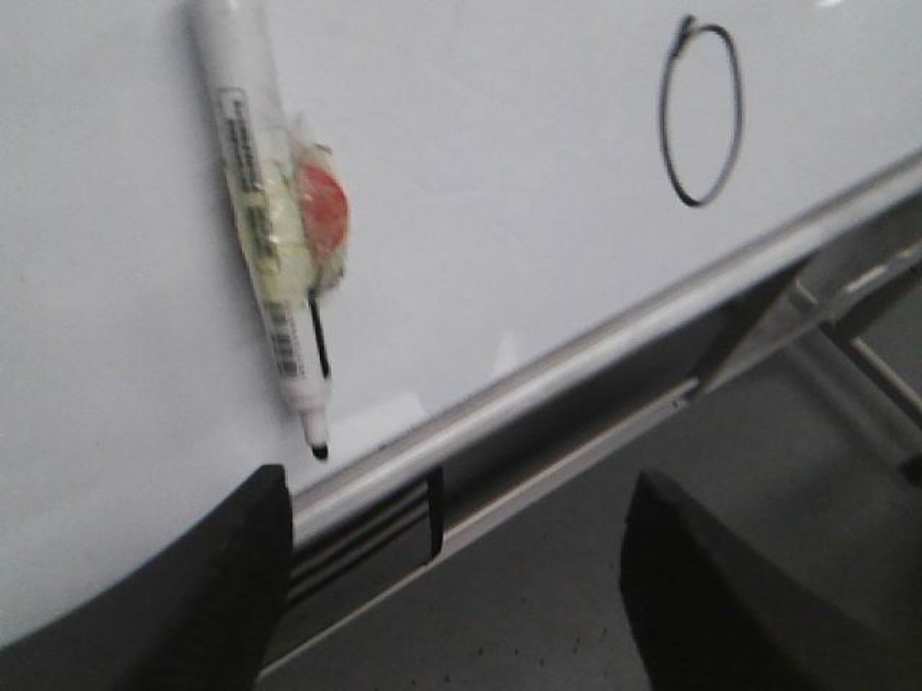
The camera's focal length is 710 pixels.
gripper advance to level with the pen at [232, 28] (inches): 3
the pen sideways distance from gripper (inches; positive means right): -2
